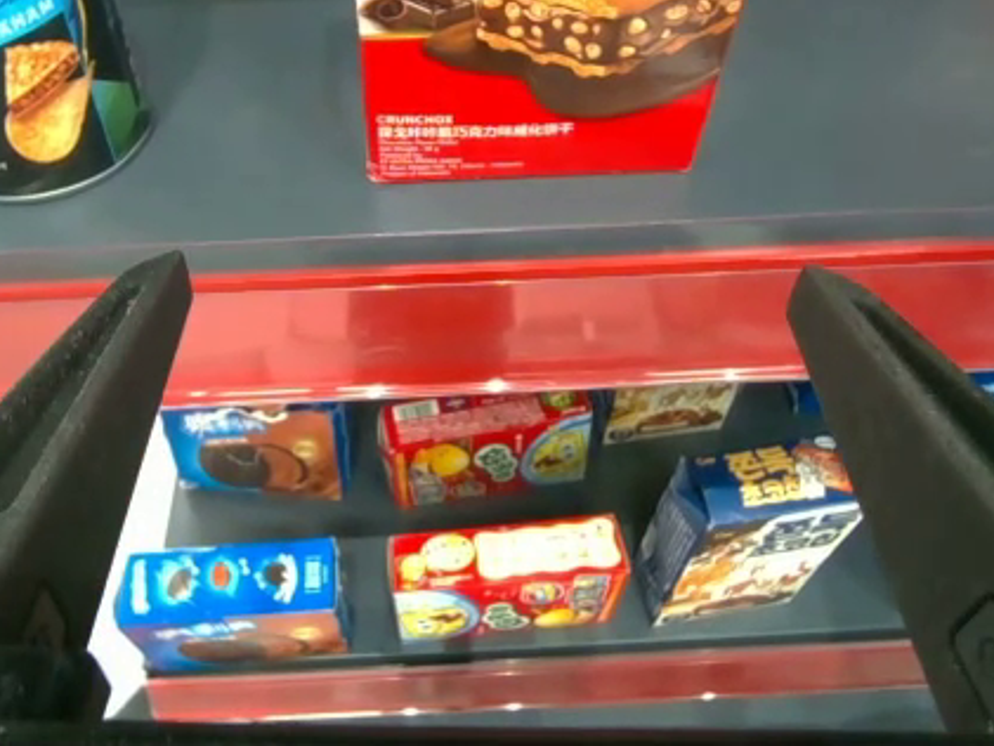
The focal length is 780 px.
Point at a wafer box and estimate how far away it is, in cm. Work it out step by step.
Pixel: (551, 3)
Edges: (362, 38), (730, 38)
Size in pixels = 730 - 362 = 368 px
Real size: about 9.2 cm
Depth = focal length * real size / size in pixels = 780 * 9.2 / 368 = 19.5 cm
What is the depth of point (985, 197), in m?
0.214
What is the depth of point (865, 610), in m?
0.510
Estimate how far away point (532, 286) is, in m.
0.209
